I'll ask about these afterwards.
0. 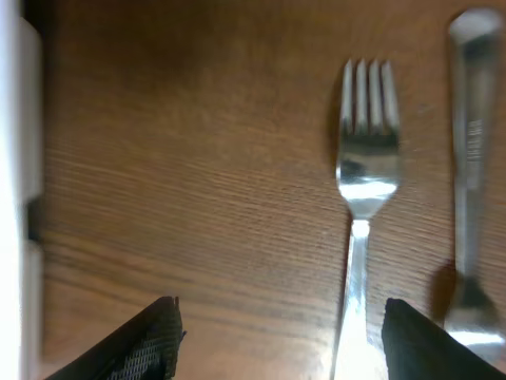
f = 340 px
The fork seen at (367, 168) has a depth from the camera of 5.7 in.
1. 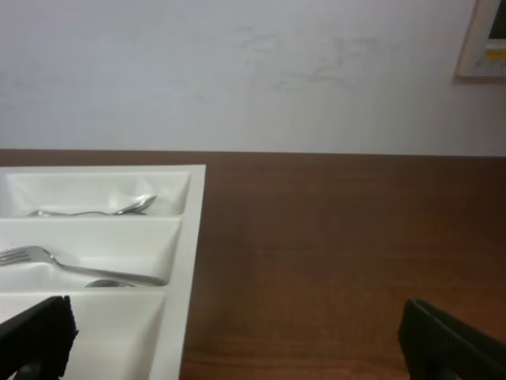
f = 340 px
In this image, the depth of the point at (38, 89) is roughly 22.3 in.
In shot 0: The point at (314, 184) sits 6.4 in from the camera.
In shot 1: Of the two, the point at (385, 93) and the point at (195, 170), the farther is the point at (385, 93).
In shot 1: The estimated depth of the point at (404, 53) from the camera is 22.6 in.
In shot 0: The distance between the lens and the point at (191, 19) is 6.1 in.
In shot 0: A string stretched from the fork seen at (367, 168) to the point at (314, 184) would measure 1.1 in.
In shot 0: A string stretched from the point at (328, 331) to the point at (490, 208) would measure 4.0 in.
